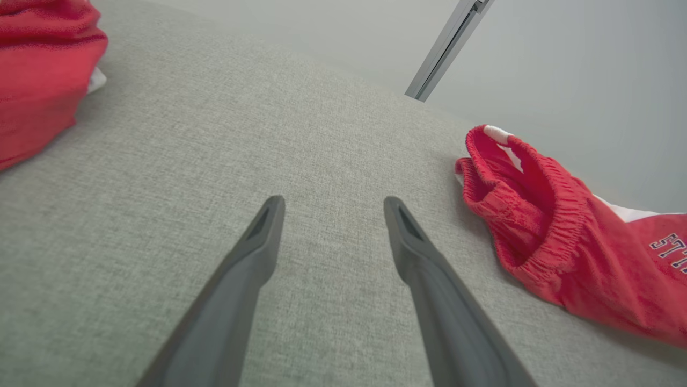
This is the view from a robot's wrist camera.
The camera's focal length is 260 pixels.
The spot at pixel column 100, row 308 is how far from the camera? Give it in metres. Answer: 0.096 m
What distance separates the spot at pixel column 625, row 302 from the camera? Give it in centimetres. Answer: 14.5 cm
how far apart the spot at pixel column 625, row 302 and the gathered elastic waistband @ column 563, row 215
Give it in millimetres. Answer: 62 mm
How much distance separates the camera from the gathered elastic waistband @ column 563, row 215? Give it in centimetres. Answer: 15.6 cm
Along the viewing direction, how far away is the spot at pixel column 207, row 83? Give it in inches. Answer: 8.1 in
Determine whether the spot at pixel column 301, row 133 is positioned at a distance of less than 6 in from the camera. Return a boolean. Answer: false
